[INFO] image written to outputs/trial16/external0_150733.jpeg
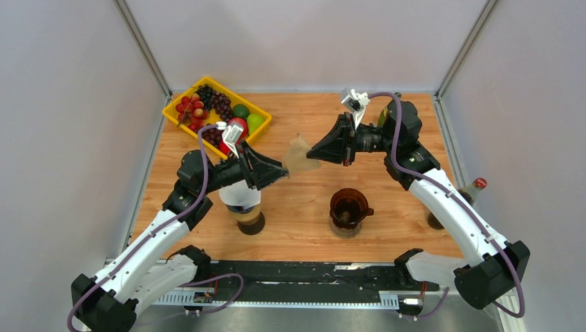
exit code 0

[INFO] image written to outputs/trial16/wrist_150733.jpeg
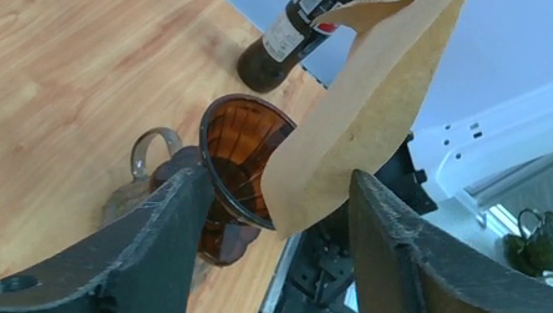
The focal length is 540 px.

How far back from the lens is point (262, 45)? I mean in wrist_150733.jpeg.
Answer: 66.0 cm
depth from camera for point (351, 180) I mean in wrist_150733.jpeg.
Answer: 14.1 cm
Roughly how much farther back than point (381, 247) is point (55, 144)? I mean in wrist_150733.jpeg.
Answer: 37.5 cm
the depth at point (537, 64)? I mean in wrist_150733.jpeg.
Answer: 76.4 cm
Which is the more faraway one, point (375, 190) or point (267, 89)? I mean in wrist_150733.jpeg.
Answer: point (267, 89)
